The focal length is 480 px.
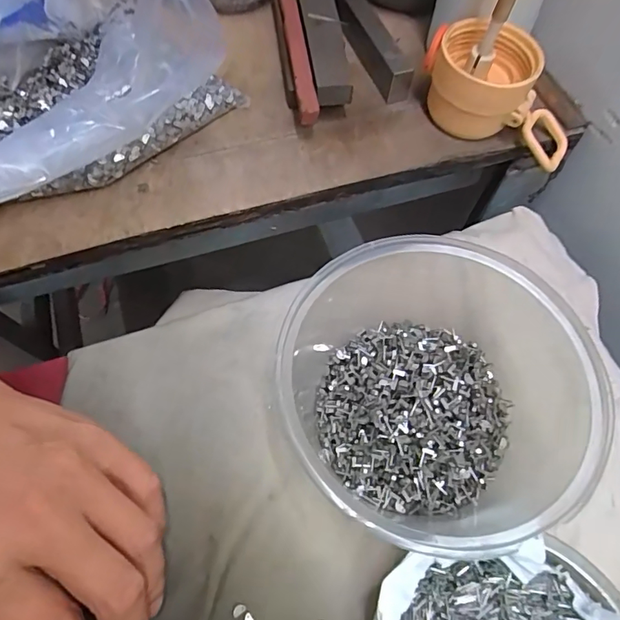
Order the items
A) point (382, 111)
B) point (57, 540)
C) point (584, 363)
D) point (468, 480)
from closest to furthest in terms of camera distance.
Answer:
point (57, 540) → point (584, 363) → point (468, 480) → point (382, 111)

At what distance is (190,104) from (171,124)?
1.9 centimetres

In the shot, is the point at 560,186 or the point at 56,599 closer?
the point at 56,599

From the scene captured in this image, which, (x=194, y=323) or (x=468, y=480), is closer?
(x=468, y=480)

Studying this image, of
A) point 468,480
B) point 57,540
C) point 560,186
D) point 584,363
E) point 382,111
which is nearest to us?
point 57,540

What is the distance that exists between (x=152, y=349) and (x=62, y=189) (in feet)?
0.365

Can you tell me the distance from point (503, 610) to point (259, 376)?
162 mm

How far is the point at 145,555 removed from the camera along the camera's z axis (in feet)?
0.610

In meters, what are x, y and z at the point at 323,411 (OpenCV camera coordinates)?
(0.008, 0.056, 0.266)

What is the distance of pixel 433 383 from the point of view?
10.18 inches

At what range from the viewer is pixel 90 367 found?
0.919 feet

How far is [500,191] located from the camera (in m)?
0.366

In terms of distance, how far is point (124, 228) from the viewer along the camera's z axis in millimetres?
289

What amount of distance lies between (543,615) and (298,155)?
0.285m

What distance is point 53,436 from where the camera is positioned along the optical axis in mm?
189

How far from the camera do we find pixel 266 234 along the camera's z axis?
36.3 centimetres

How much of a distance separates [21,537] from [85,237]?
17.5 centimetres

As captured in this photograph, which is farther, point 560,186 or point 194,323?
point 560,186

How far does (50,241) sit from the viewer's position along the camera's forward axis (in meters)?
0.282

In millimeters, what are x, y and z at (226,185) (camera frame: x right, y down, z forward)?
(-54, -80, 310)

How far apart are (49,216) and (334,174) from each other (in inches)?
6.94

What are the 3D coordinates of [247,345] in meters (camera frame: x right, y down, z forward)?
(-0.036, 0.021, 0.283)

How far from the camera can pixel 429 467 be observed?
24.4cm
